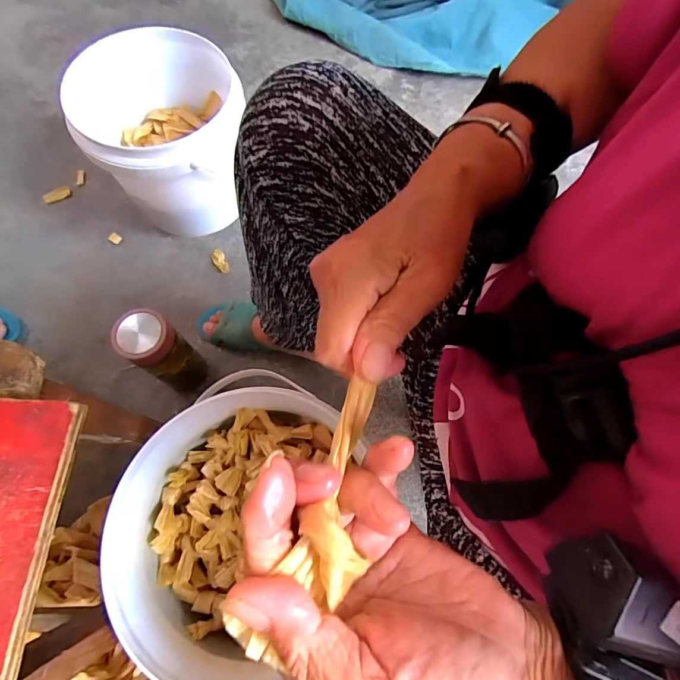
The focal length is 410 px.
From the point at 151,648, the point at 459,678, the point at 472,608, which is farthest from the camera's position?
the point at 151,648

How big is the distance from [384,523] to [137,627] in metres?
0.339

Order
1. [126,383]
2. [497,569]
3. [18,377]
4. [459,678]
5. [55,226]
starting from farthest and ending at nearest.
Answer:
1. [55,226]
2. [126,383]
3. [497,569]
4. [18,377]
5. [459,678]

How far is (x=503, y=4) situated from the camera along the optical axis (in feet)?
3.008

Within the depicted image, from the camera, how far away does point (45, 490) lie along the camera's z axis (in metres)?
0.201

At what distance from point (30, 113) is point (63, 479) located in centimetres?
94.7

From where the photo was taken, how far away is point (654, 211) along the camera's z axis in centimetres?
15.6

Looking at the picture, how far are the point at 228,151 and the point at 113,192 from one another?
0.334m

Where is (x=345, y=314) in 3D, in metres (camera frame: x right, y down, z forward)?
(0.003, -0.012, 0.181)

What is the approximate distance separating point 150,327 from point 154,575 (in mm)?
284

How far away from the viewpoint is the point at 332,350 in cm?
18.1

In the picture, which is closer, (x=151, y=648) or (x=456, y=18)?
(x=151, y=648)

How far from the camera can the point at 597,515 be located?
0.658ft

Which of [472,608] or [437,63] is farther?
[437,63]

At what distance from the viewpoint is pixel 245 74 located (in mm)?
908

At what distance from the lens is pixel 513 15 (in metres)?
0.927

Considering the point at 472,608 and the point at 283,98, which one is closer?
the point at 472,608

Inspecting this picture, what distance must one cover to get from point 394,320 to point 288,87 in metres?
0.205

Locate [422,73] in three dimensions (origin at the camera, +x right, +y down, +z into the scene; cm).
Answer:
(18.8, -60.4, 91.9)

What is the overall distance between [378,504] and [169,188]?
615 mm

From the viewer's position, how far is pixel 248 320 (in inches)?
25.61

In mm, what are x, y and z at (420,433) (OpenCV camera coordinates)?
(65, 75, 328)

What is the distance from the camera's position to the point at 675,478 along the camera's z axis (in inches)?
6.11
